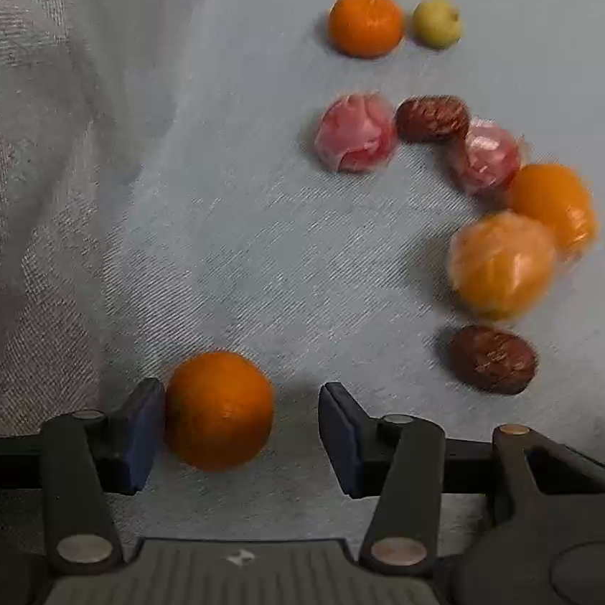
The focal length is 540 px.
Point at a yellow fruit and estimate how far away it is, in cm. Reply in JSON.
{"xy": [502, 262], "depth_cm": 16.6}
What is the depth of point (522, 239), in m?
0.17
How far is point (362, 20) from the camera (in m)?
0.24
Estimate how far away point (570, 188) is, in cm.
17.9
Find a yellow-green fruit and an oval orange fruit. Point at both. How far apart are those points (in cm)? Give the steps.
Yellow-green fruit: at (438, 26), depth ≈ 24.3 cm
Oval orange fruit: at (218, 398), depth ≈ 13.6 cm
Gap across the image ≈ 19.1 cm
Depth gap = 24.3 - 13.6 = 10.7 cm
Distance = √(gap across the image² + depth gap²) = √(19.1² + 10.7²) = 21.9 cm
